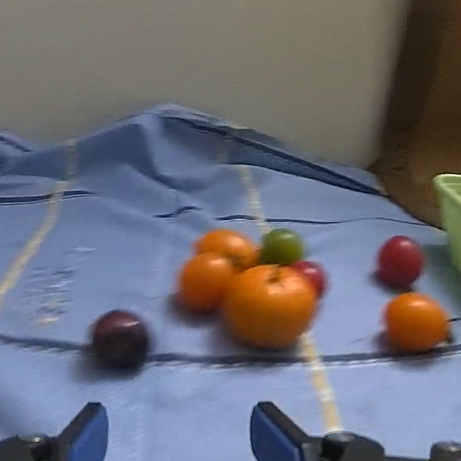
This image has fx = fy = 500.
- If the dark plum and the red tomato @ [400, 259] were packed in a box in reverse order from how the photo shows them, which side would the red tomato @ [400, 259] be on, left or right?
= left
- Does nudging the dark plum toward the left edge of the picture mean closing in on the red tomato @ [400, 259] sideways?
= no
